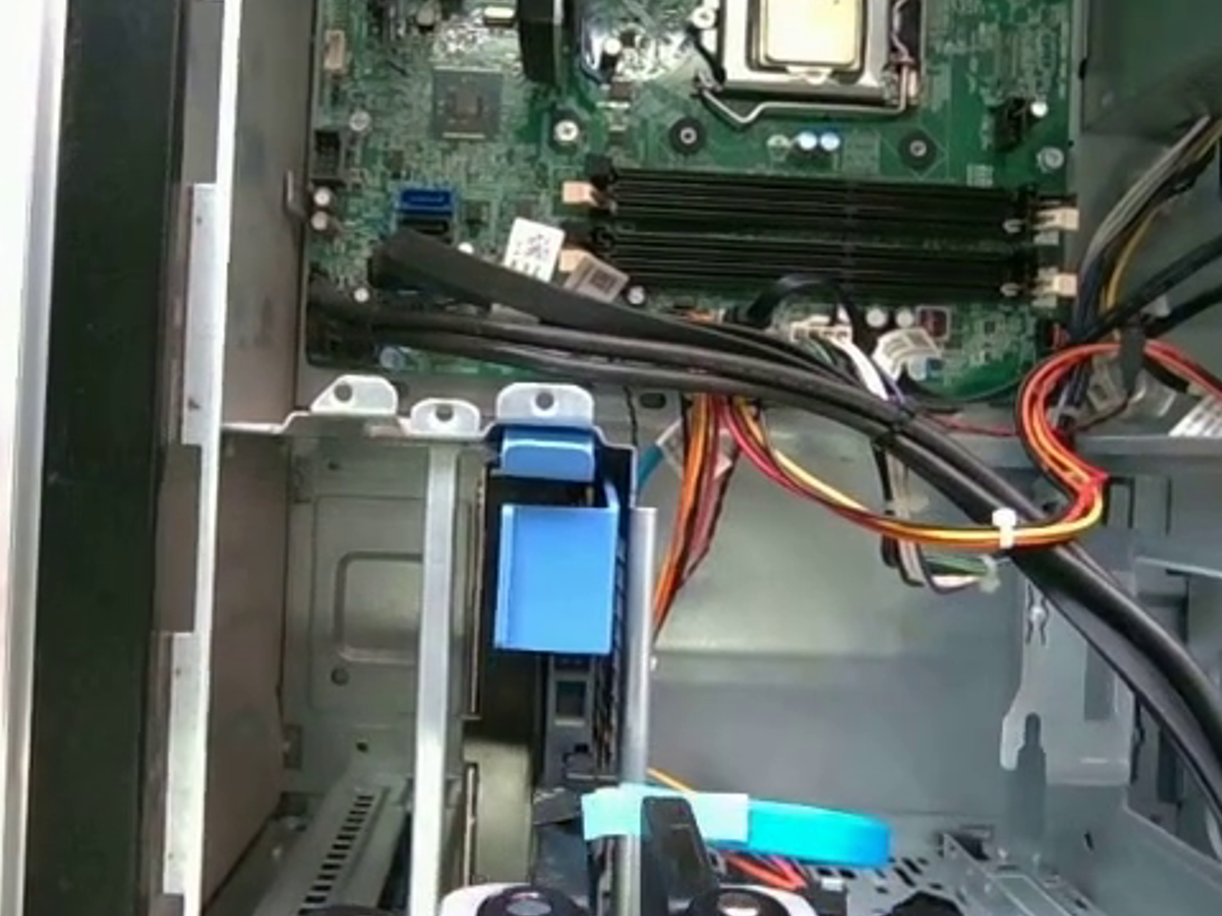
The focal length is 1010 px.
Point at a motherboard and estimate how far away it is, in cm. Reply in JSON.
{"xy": [669, 62], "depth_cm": 32.5}
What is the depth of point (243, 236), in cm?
25.0
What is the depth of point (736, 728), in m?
0.336
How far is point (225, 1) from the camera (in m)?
0.171
